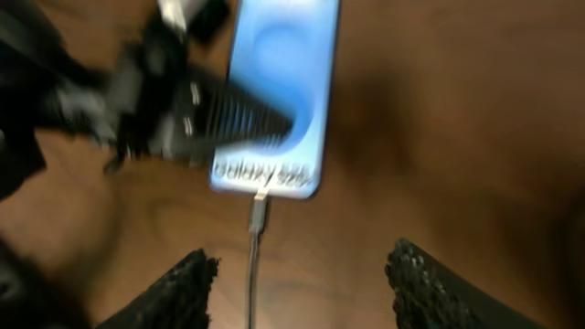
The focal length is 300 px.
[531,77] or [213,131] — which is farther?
[531,77]

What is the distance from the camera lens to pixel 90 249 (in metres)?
0.412

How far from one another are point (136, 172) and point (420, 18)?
490 millimetres

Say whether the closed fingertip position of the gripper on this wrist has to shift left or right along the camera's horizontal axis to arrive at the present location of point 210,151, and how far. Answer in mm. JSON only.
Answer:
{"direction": "left", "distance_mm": 49}

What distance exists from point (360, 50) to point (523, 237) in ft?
1.037

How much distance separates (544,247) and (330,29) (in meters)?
0.303

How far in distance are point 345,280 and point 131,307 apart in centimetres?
29.4

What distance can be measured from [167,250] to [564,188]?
1.525ft

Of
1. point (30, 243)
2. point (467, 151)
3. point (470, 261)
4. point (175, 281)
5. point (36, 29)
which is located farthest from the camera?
point (30, 243)

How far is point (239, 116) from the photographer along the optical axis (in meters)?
0.186

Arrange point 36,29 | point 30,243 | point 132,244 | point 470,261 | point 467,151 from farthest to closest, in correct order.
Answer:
point 30,243, point 132,244, point 467,151, point 470,261, point 36,29

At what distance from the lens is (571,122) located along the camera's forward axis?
1.108 ft

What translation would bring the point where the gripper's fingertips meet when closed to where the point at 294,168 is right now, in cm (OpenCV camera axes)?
(0.3, -3.1, 9.5)

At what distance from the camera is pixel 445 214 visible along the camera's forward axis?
0.328 m

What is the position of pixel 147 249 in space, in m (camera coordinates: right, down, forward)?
(-0.189, 0.114, 0.393)

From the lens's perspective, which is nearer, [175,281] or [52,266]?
[175,281]

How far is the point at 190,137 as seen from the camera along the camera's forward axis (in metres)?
0.182

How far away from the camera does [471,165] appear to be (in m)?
0.343

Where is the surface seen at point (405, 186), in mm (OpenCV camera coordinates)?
(136, 28, 350)

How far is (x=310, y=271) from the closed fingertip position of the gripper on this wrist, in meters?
0.258

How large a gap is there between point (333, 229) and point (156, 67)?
0.257 m

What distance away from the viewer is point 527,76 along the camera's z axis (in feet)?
1.221

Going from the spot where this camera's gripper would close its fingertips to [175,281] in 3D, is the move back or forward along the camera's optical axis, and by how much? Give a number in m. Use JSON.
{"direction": "back", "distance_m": 0.018}

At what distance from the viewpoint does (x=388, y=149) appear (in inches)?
14.71

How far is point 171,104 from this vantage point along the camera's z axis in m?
0.181

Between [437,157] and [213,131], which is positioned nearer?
[213,131]

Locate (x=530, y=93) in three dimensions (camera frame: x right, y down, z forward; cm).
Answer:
(29.7, -8.6, 36.2)
